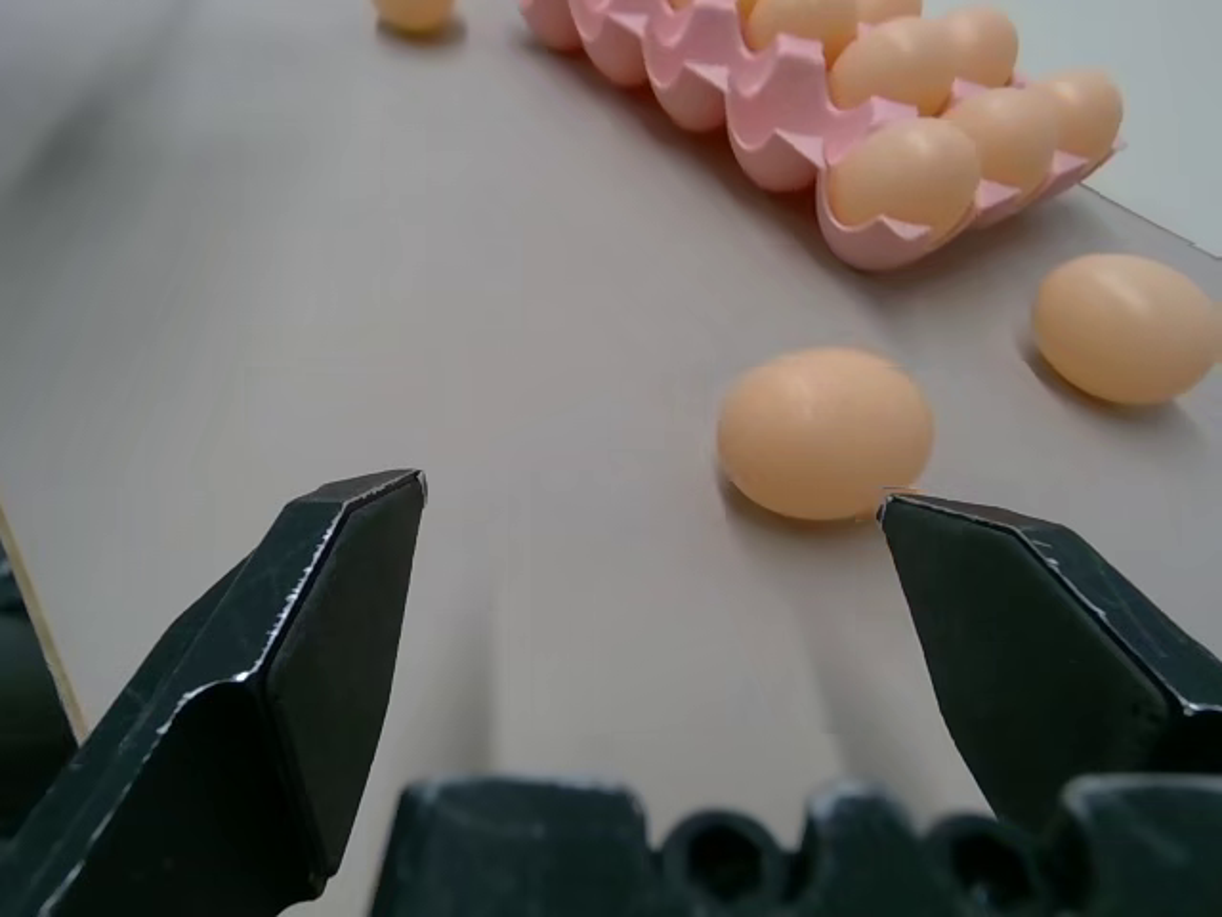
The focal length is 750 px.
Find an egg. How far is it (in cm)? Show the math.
Pixel: (1121, 323)
Edge pixels: (1124, 255), (1124, 404)
Size in the image = 404 - 255 = 149 px
Physical size ≈ 4.3 cm
Distance from the camera = focal length · physical size / size in the image = 750 · 4.3 / 149 = 21.6 cm
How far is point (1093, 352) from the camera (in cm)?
20.9
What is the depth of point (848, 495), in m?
0.165
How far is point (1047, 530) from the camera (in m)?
0.075
